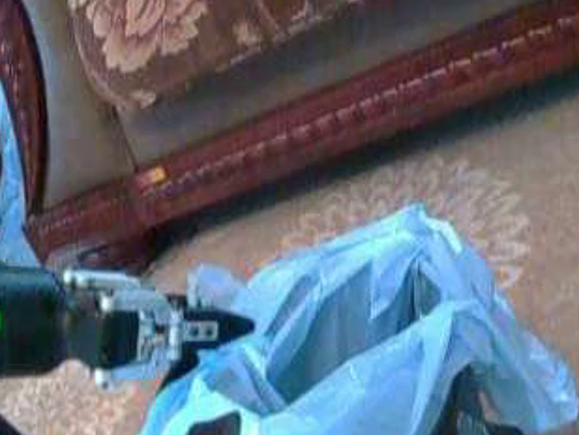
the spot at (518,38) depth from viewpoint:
35 inches.
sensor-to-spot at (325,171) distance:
45 inches.
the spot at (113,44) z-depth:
36 inches.
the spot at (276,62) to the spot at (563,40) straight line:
17 inches.
